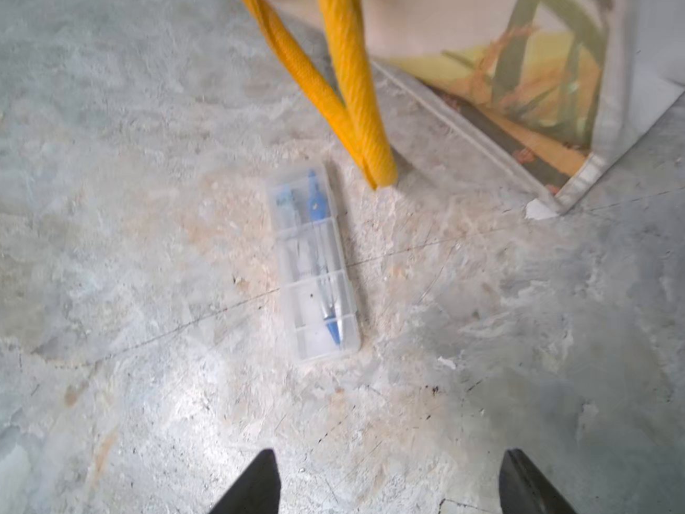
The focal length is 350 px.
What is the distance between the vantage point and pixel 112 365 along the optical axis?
24.7cm

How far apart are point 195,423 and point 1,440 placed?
4.93 inches

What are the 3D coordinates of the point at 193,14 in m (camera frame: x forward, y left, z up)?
(0.346, 0.133, 0.205)

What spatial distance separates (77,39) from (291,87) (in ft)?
0.710

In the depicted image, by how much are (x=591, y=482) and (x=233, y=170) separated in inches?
11.80

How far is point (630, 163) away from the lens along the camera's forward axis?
0.225 m

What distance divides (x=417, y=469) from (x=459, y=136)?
0.210m

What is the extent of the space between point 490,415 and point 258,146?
0.242 meters

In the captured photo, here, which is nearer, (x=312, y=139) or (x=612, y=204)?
(x=612, y=204)

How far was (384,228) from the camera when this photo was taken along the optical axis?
243mm

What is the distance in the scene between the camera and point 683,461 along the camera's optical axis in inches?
6.59

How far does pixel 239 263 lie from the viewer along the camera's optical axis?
25.5cm

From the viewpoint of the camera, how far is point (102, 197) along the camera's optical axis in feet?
0.968

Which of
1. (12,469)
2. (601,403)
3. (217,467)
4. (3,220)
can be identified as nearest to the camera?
(601,403)

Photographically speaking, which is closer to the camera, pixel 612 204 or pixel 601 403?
pixel 601 403

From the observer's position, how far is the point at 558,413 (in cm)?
18.7

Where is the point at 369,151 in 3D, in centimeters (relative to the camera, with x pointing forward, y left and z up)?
(15.3, -1.3, 4.2)

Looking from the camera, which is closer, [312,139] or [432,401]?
[432,401]

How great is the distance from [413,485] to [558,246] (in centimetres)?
16.4

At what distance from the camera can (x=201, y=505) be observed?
0.208m

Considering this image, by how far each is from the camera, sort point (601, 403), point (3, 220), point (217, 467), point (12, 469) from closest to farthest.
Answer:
point (601, 403) < point (217, 467) < point (12, 469) < point (3, 220)

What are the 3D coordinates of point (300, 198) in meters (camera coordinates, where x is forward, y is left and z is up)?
(0.246, 0.027, 0.036)

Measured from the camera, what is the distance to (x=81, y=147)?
1.036ft
